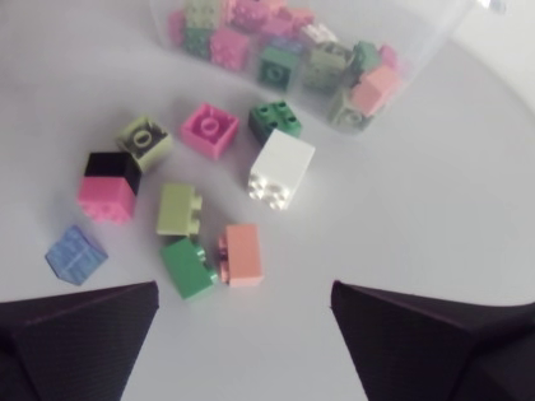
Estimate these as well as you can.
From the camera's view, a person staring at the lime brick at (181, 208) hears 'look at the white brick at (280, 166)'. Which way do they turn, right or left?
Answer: right
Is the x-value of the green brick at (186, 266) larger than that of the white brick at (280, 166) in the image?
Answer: no
